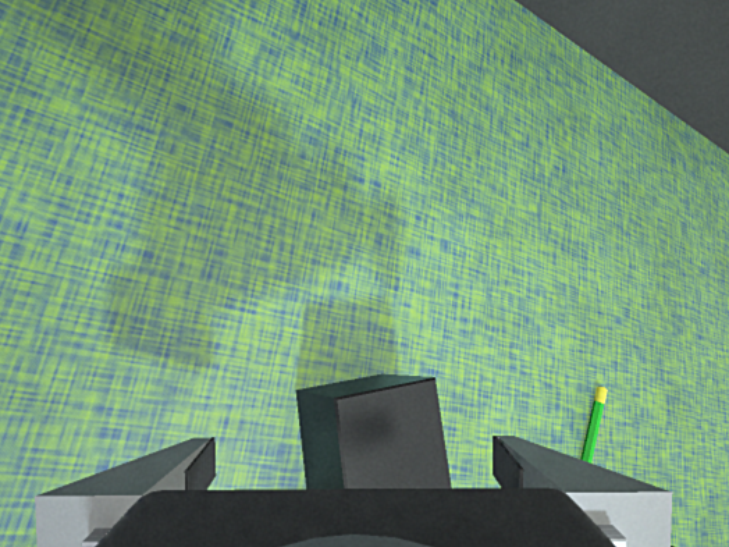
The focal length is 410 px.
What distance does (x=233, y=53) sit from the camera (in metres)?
0.23

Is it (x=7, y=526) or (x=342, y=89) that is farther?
(x=342, y=89)

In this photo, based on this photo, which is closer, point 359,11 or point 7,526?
point 7,526

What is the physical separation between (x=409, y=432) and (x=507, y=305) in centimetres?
14.6

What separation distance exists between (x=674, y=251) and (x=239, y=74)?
0.42m

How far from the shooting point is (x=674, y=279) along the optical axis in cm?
39.7

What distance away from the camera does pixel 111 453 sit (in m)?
0.17

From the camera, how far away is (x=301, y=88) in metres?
0.25

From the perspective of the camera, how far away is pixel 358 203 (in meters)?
0.25

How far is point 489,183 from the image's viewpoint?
0.30m

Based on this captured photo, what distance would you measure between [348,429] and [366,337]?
2.95 inches

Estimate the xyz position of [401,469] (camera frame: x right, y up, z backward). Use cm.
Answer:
(1.6, -8.4, -17.2)

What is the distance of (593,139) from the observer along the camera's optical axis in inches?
14.84

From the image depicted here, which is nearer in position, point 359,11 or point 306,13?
point 306,13

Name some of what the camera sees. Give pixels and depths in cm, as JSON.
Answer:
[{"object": "block", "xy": [373, 433], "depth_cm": 16.9}]

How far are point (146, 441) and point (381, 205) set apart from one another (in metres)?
0.18

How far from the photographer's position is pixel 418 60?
0.966 ft

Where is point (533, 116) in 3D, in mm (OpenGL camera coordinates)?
(139, 128, -343)
